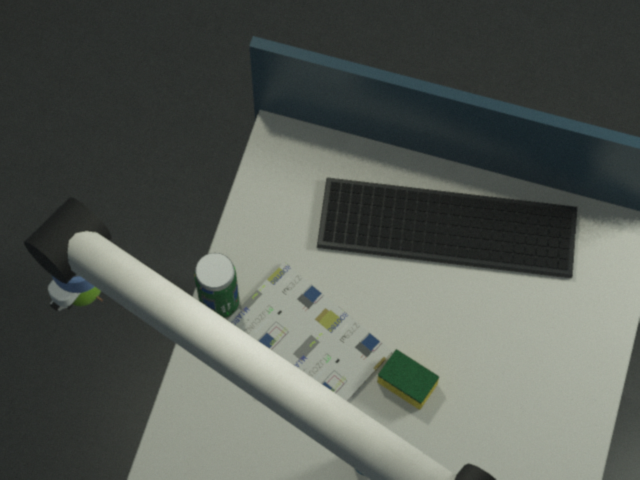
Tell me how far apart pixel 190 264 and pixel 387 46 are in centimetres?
75.4

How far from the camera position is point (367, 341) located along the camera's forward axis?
254.0cm

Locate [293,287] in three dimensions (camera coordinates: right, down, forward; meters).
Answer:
(-0.044, 0.080, 2.578)

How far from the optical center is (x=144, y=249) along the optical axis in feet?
11.834

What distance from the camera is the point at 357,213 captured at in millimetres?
2625

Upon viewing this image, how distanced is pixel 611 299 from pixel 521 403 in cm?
24.3

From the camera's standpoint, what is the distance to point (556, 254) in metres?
2.595

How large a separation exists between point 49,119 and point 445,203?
1.433m

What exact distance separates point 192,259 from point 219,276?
1159 mm

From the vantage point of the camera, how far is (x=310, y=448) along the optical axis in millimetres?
2476

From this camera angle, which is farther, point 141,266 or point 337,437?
point 141,266

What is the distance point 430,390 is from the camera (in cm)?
247.6

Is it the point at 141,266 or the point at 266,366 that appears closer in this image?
the point at 266,366

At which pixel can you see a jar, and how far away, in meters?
(217,284), 2.441 meters

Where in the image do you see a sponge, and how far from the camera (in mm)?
[408,379], 2482 mm

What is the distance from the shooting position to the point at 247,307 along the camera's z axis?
2563mm

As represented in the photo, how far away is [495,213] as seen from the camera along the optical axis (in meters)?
2.625

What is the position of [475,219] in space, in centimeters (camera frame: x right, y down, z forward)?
(26.5, -3.5, 262.0)

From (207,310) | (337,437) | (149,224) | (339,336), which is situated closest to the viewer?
(337,437)
